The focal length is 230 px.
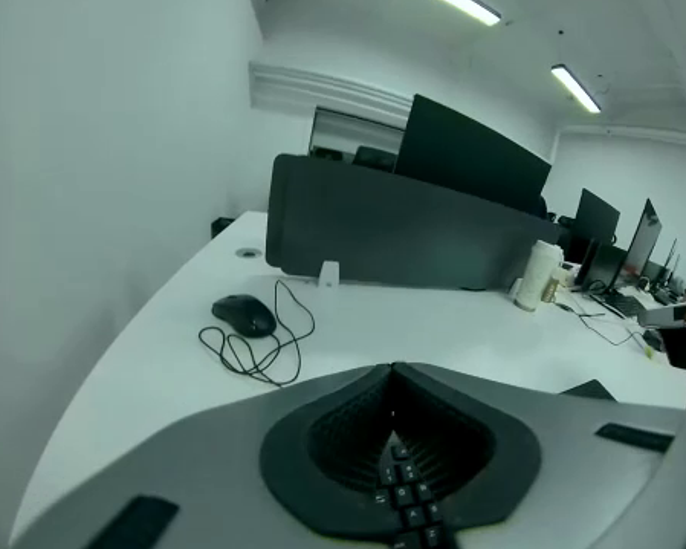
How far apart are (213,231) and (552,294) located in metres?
2.637

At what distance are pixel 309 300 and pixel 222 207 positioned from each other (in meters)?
2.558

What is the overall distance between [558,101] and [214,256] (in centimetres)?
532.4

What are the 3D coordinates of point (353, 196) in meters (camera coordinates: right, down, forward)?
(0.018, -0.147, 0.421)

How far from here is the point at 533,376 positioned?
11.79 inches

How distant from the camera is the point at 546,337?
41.0 centimetres

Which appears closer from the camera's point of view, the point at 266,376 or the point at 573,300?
the point at 266,376

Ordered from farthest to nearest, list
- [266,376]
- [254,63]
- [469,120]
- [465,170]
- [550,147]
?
[550,147] > [254,63] > [465,170] > [469,120] > [266,376]

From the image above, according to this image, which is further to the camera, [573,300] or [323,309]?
[573,300]

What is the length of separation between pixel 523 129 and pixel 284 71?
13.224 feet

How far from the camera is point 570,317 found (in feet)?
1.659

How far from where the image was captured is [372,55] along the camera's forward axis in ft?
7.672

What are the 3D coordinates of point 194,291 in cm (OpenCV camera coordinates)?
(-26.7, 3.4, 39.6)

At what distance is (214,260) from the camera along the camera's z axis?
0.515 metres

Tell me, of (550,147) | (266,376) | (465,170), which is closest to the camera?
(266,376)

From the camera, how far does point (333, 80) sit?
2.398m

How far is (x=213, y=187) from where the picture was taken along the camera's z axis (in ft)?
6.969

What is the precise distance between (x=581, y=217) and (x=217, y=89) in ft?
9.302

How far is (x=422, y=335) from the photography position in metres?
0.387

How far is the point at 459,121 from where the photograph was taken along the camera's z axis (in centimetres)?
47.8

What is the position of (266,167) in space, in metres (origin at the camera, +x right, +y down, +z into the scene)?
(-1.111, -1.469, 3.037)

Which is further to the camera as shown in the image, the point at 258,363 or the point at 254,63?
the point at 254,63

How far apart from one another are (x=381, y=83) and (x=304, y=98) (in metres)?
1.077
